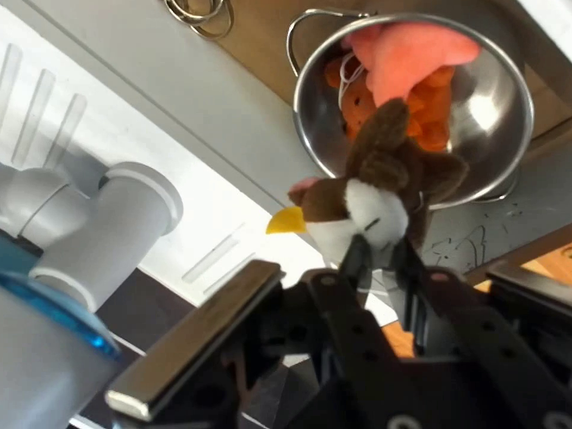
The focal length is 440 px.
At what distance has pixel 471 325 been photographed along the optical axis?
0.096m

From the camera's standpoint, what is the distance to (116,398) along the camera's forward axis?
8.3 centimetres

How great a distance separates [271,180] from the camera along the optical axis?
9.63 inches

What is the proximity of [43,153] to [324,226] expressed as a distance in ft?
0.606

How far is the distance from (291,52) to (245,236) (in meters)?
0.108

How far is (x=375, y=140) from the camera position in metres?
0.151

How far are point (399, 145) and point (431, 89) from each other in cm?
9.3

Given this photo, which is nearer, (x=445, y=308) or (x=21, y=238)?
(x=445, y=308)

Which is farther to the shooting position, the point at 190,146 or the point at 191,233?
the point at 191,233

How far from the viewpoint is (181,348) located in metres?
0.095

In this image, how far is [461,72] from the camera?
231 millimetres

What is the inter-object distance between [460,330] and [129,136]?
188 mm

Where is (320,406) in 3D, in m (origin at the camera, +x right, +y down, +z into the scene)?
(0.007, 0.037, 0.083)

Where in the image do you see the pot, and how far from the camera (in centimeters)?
(490,149), 22.8 centimeters

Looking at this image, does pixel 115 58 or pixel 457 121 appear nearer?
pixel 115 58

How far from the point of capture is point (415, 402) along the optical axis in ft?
0.236

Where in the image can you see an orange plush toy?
(361, 108)

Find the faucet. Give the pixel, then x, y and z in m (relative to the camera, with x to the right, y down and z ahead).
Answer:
[112,232], at (-0.082, 0.009, 0.211)

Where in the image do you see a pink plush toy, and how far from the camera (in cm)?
(415, 56), 19.5 cm

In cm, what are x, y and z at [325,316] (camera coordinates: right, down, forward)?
(1.0, 2.5, 10.5)

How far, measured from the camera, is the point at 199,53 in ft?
0.841
